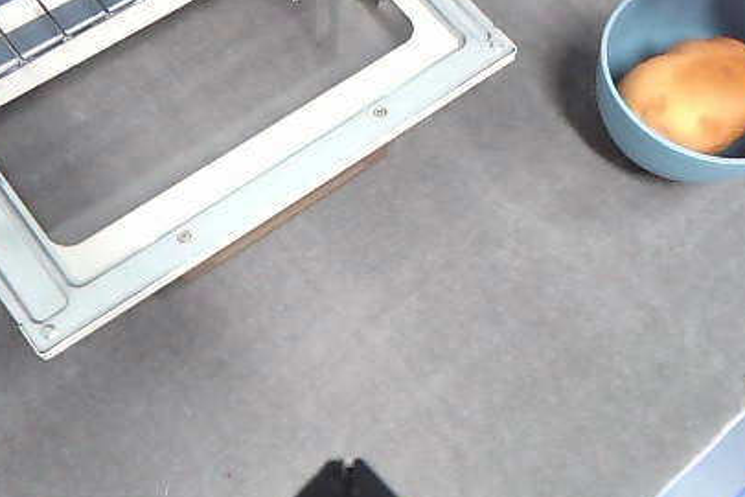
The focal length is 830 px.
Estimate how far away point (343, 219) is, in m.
0.461
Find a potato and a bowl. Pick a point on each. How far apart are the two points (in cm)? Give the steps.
Potato: pixel (705, 92), depth ≈ 44.6 cm
Bowl: pixel (668, 13), depth ≈ 47.5 cm
Offset in the image plane ≈ 5.3 cm
Depth offset = 47.5 - 44.6 = 2.9 cm
Total distance = √(offset in the image plane² + depth offset²) = √(5.3² + 2.9²) = 6.0 cm
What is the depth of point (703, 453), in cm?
43.1
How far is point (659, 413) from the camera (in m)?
0.437
